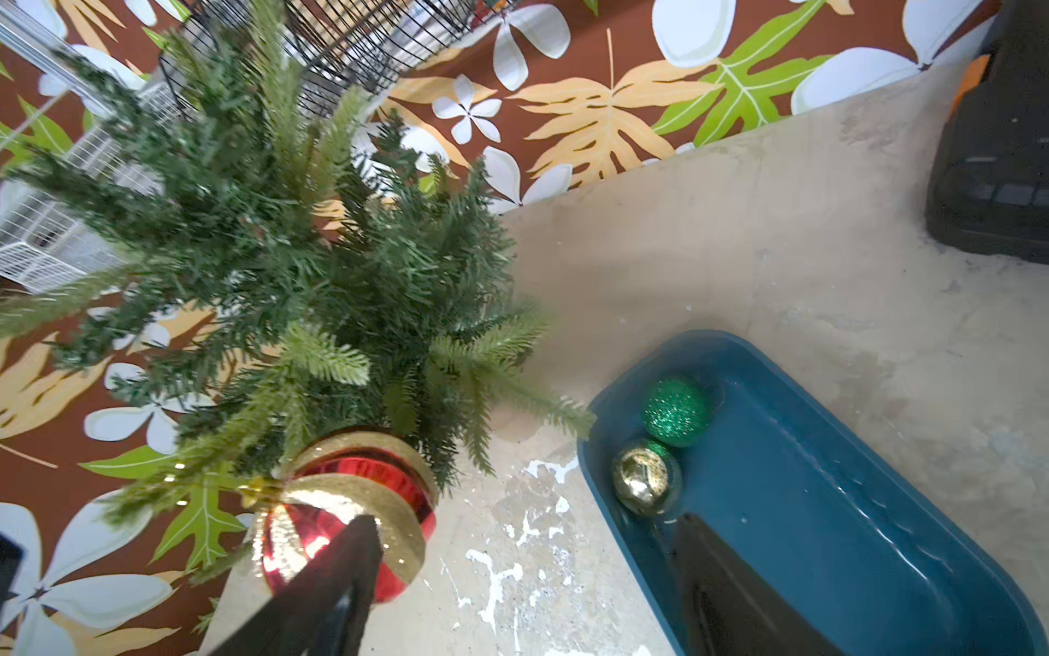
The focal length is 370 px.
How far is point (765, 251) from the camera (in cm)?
37.9
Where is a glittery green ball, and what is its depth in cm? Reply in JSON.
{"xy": [675, 406], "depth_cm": 30.0}
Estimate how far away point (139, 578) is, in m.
0.537
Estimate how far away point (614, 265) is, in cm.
46.7
